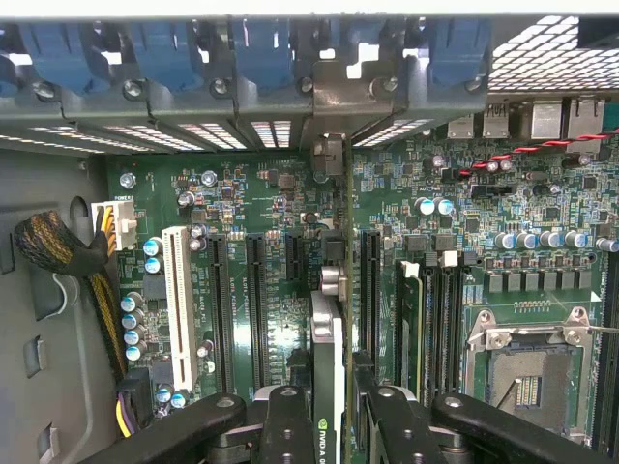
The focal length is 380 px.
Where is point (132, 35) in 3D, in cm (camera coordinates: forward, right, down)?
(7.3, -3.4, -3.9)

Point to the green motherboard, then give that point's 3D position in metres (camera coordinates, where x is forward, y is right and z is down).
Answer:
(242,208), at (0.203, -0.035, -0.015)

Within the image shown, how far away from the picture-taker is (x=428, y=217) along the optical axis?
0.684 feet

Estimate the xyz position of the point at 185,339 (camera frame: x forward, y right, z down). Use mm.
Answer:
(197, -64, 53)

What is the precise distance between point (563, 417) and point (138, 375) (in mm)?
249

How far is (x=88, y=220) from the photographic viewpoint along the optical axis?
0.616ft

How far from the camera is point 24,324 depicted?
143mm

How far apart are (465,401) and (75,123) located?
0.123 metres

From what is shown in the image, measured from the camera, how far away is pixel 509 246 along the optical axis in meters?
0.207

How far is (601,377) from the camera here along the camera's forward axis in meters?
0.226

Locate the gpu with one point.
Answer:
(326,337)

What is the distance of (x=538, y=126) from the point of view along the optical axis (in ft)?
0.581

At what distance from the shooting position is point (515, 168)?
0.679ft

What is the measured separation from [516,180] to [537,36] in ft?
0.412

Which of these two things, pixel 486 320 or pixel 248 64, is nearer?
pixel 248 64

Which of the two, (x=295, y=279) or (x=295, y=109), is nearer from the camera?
(x=295, y=109)

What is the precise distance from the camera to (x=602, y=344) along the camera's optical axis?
22.3cm

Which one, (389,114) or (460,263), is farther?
(460,263)

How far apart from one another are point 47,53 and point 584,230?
0.830 ft
